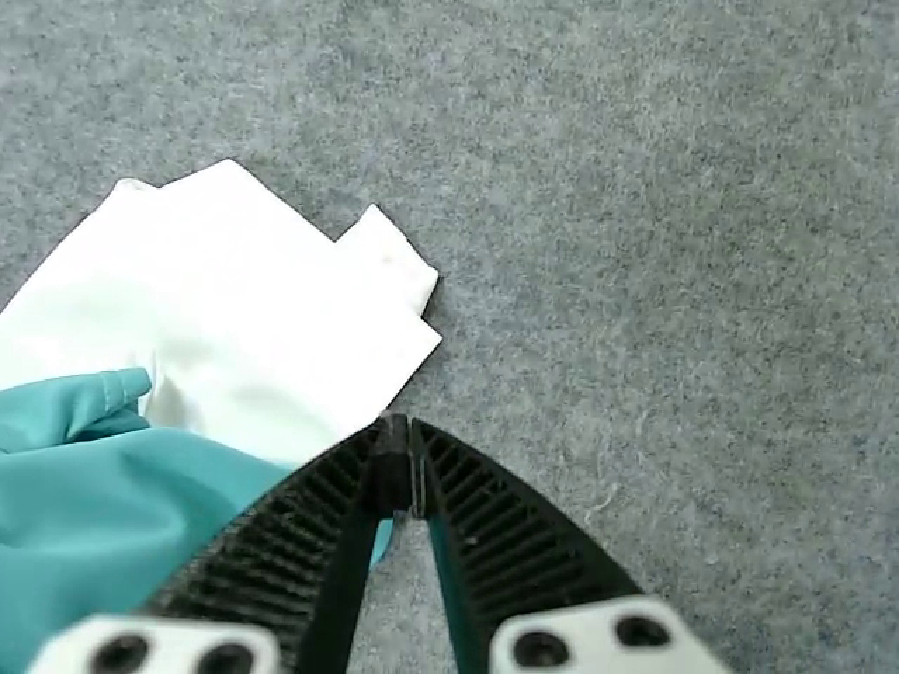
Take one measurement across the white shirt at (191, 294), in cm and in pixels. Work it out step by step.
Real size: about 14.1 cm
Edge pixels: (48, 256), (425, 358)
Size in pixels = sqrt((425 - 48)^2 + (358 - 256)^2) = 391 px
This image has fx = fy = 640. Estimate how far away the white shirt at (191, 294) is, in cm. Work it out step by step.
Depth = focal length * real size / size in pixels = 640 * 14.1 / 391 = 23.1 cm
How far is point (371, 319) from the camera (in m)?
0.235
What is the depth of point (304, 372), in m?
0.233
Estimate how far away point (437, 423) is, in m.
0.247
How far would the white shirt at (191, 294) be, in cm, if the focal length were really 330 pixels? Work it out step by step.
Depth = focal length * real size / size in pixels = 330 * 14.1 / 391 = 11.9 cm
